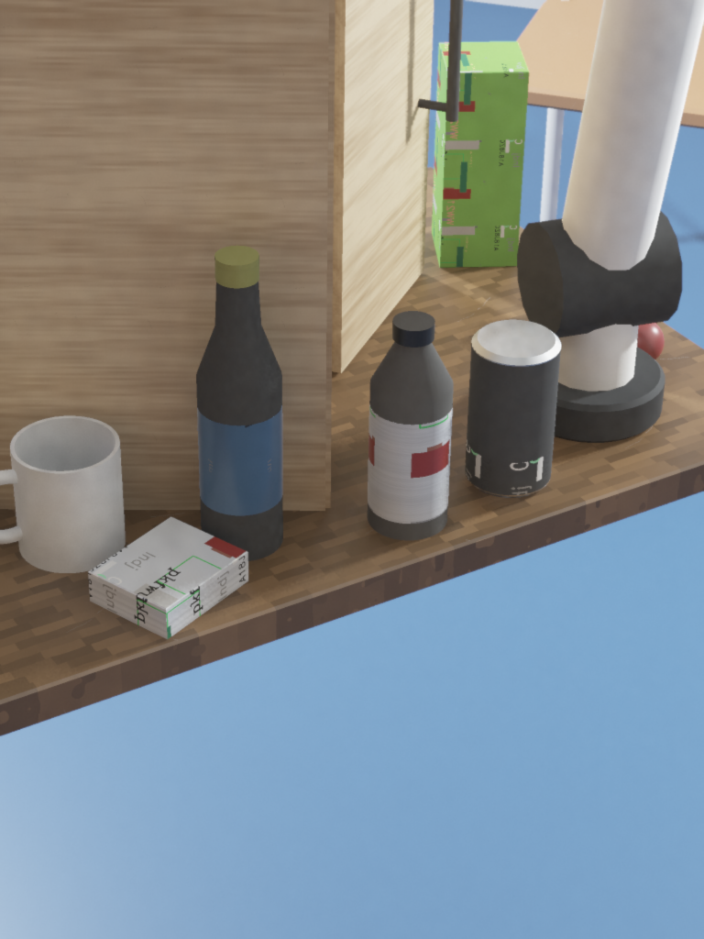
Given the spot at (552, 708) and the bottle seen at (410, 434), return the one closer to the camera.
the bottle seen at (410, 434)
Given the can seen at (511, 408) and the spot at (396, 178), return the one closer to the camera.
the can seen at (511, 408)
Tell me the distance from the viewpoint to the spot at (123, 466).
about 151 cm
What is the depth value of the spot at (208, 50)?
about 134 cm
